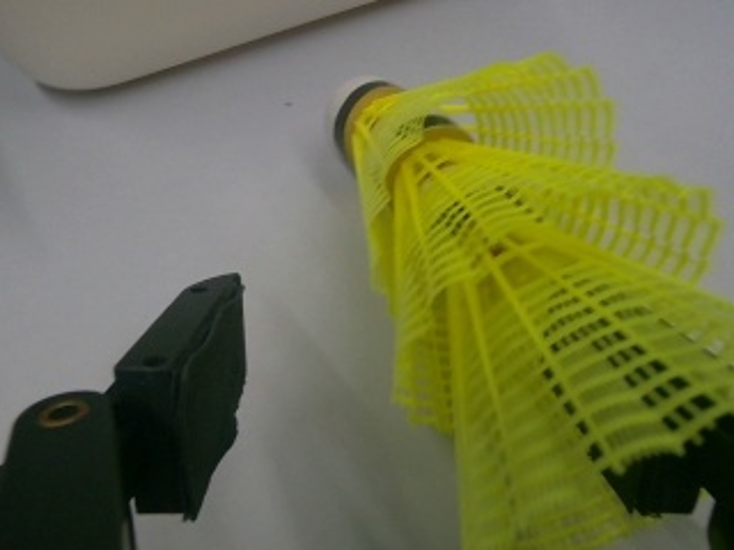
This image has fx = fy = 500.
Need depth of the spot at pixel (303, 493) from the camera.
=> 4.1 in
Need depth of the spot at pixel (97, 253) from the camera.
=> 5.5 in
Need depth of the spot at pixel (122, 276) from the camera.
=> 5.4 in
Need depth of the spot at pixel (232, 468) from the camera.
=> 4.2 in
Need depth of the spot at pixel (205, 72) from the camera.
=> 7.6 in
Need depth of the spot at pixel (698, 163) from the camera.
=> 6.6 in
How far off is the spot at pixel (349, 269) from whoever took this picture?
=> 5.5 in
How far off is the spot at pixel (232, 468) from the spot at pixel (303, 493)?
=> 0.7 in
